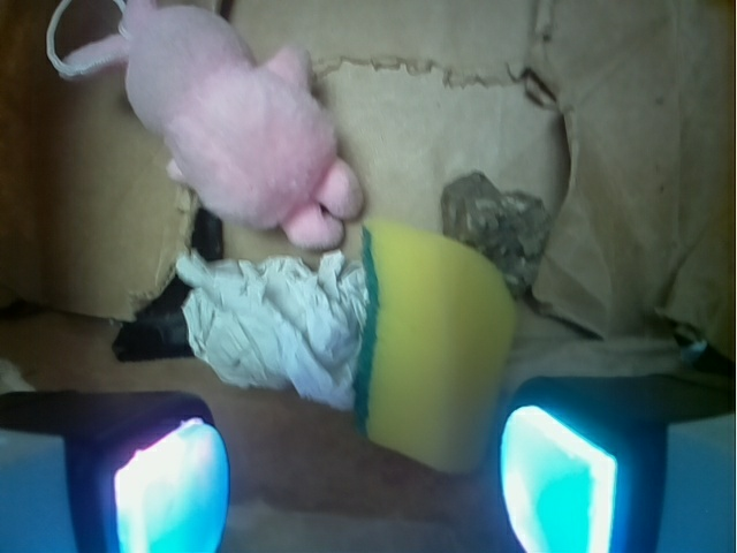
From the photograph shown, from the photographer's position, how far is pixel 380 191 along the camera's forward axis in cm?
12.9

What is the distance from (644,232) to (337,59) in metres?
0.117

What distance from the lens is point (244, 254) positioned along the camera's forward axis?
139 mm

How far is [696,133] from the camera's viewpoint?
4.38 inches

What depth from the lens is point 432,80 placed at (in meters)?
0.121

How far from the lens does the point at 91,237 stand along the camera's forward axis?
145mm

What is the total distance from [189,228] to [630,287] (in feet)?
0.481

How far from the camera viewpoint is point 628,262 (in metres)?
0.121

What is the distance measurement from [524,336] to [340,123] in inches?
3.70

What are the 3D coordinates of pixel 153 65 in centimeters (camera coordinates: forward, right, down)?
(9.4, -5.1, -5.6)

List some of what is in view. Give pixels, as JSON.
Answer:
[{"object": "cloth", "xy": [271, 323]}]

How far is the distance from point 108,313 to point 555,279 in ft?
0.538

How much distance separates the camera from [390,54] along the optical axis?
0.399 feet

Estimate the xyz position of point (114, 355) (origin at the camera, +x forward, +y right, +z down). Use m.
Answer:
(0.139, -0.089, 0.028)

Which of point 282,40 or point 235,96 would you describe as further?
point 282,40

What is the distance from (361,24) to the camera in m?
0.122

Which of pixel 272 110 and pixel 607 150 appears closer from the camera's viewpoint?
pixel 272 110

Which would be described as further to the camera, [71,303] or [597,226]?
[71,303]
